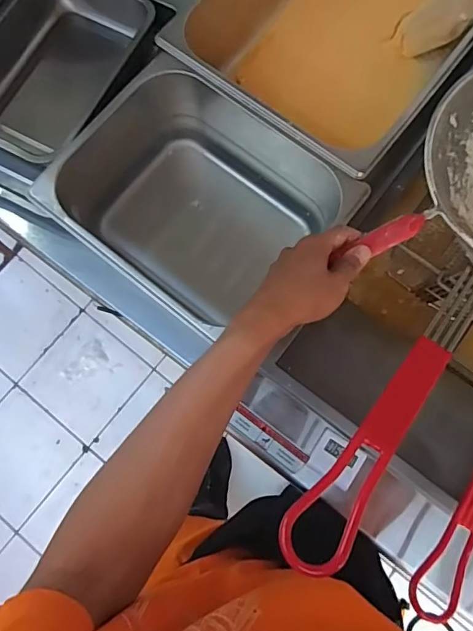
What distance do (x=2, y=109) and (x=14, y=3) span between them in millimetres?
153

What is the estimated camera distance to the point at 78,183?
0.624m

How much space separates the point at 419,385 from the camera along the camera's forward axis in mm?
393

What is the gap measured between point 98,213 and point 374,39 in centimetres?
52.0

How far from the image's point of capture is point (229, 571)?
18.79 inches

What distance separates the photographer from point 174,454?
14.52 inches

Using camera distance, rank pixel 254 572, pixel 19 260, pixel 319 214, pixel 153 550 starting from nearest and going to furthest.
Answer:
pixel 153 550 < pixel 254 572 < pixel 319 214 < pixel 19 260

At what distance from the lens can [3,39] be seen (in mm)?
744

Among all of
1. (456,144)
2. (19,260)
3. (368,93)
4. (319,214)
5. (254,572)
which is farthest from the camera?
(19,260)

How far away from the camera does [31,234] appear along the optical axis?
5.206 feet

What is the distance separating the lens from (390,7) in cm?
79.2

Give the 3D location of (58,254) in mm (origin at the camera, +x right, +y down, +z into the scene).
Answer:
(-571, -194, 1579)

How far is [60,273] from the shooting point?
1586mm

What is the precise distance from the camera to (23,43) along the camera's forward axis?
2.507 ft

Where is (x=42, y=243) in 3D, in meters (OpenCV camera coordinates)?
(-0.626, -0.232, 1.581)

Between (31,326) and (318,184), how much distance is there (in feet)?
4.017

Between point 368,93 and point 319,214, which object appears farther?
point 368,93

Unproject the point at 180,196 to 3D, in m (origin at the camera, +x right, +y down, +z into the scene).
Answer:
(-0.080, -0.172, 0.710)

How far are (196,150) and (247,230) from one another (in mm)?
137

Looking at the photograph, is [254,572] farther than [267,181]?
No

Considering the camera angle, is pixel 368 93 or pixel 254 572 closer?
pixel 254 572

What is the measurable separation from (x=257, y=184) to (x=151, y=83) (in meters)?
0.194

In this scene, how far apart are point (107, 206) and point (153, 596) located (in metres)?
0.499
